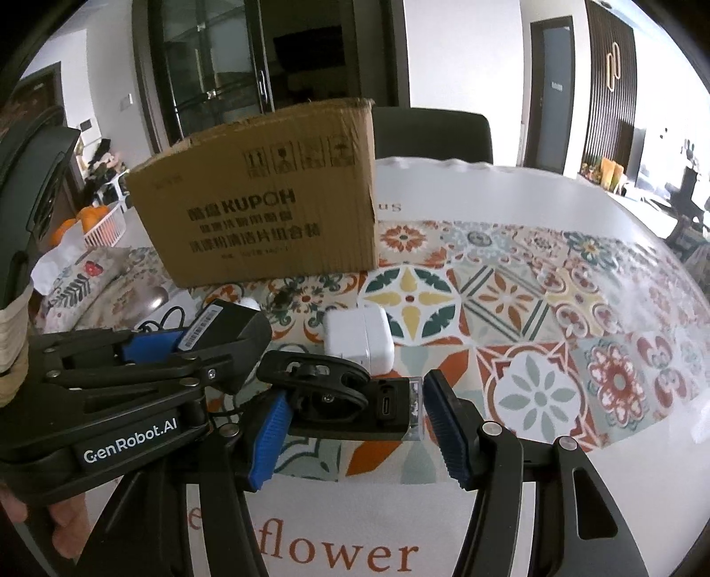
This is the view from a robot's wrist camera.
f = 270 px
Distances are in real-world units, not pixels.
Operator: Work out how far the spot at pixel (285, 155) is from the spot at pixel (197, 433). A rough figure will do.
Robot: They're about 18 cm apart.
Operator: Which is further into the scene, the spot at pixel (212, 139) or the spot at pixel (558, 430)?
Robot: I think the spot at pixel (212, 139).
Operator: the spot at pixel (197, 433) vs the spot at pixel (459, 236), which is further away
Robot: The spot at pixel (459, 236) is farther.
